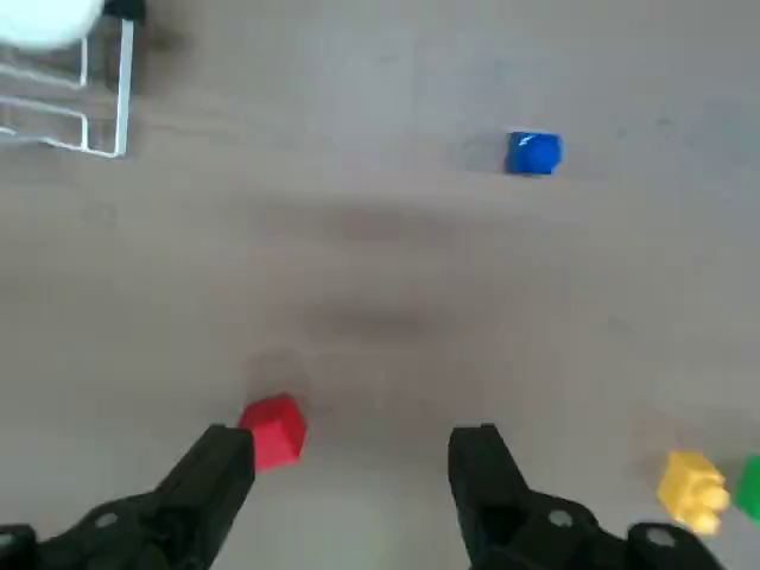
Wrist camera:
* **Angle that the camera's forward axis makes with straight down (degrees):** 17
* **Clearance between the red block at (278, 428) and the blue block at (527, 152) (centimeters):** 29.5
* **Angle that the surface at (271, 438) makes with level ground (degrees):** 7
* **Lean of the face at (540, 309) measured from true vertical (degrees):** 90
